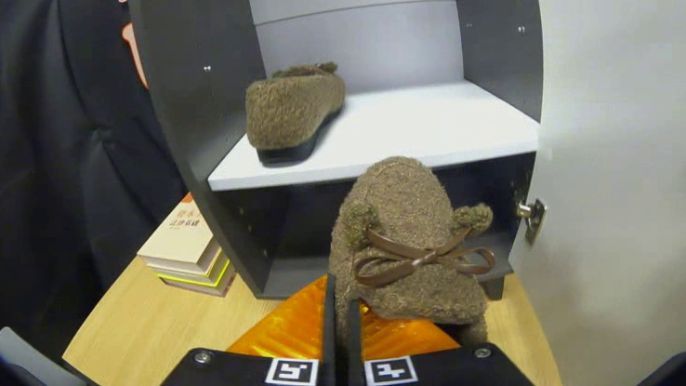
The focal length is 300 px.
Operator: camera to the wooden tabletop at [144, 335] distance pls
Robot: I'd estimate 42.1 centimeters.
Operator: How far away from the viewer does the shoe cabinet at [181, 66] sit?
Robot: It's about 23.7 centimeters away.
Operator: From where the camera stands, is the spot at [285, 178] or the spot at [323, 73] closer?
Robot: The spot at [285, 178], it seems.
